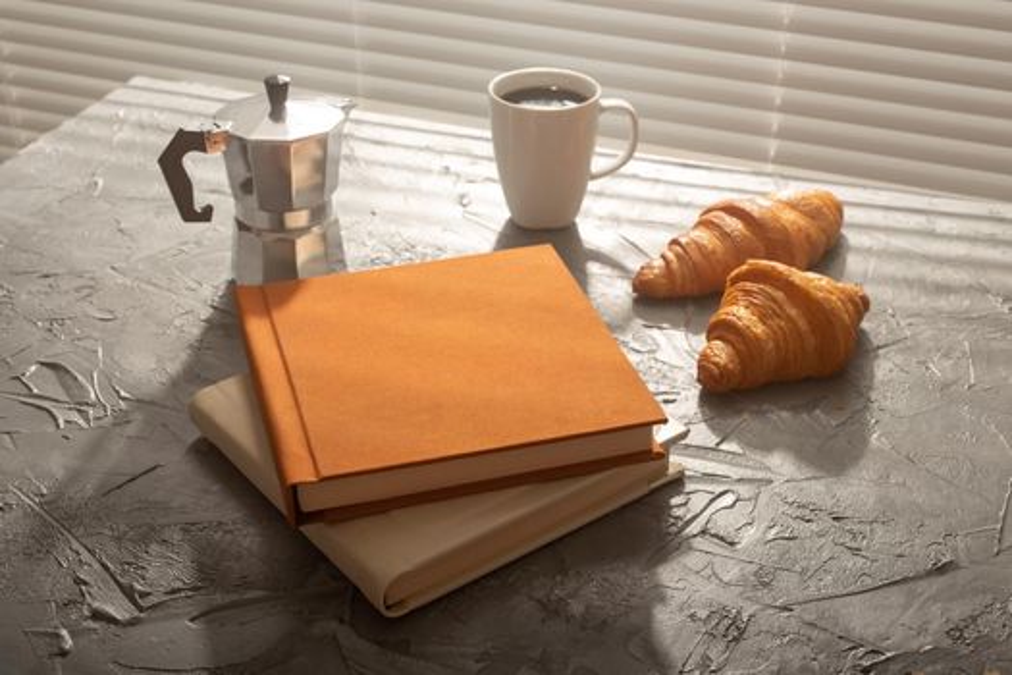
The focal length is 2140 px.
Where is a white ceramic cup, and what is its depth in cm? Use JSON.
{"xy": [550, 145], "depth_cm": 139.7}
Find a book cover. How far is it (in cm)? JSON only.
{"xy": [432, 527], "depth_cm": 110.1}
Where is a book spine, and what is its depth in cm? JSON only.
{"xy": [276, 394], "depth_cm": 115.6}
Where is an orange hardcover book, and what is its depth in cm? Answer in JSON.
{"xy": [440, 380], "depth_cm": 116.7}
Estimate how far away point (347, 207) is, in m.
1.46
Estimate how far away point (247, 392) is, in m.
1.20
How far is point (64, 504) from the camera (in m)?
1.16
